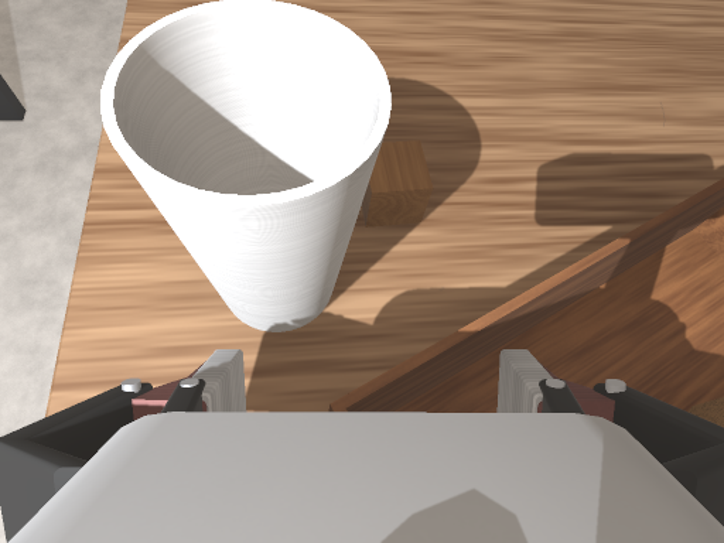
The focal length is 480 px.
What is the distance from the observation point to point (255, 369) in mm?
207

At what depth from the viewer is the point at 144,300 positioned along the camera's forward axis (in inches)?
8.54

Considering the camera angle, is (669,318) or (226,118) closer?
(226,118)

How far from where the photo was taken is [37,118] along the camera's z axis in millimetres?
1242

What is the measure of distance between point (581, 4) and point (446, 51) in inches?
4.82

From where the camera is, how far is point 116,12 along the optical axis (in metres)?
1.450

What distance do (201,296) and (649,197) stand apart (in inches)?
9.75

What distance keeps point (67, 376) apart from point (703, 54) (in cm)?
43.2

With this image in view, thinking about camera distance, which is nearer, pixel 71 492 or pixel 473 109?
pixel 71 492

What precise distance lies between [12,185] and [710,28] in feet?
4.415

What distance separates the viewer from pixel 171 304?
21.7cm

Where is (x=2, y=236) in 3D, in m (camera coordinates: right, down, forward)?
(-0.810, -0.078, 1.081)

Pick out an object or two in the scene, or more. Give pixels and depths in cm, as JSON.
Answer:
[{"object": "cup", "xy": [252, 135], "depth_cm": 18.1}]

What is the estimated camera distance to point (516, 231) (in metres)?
0.253

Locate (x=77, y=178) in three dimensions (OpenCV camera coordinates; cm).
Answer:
(-69.3, -22.5, 116.9)

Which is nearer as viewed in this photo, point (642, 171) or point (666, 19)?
point (642, 171)

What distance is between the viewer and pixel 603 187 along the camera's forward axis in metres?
0.272

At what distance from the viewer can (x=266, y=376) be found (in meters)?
0.206
